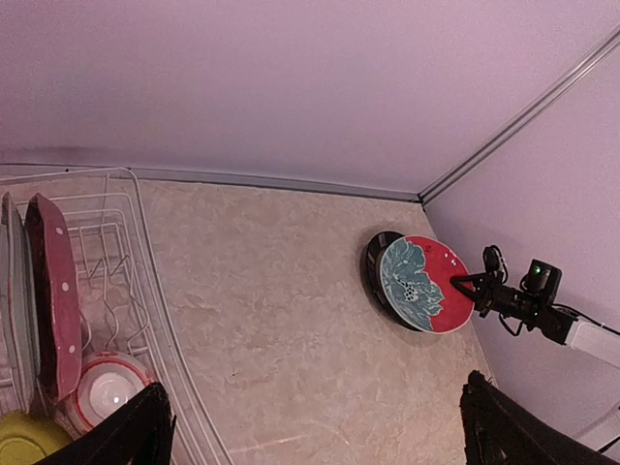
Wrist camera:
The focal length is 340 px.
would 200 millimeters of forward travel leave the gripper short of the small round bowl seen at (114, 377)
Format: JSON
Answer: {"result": false}
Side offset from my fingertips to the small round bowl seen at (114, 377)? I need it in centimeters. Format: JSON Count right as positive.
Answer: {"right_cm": -18.5}
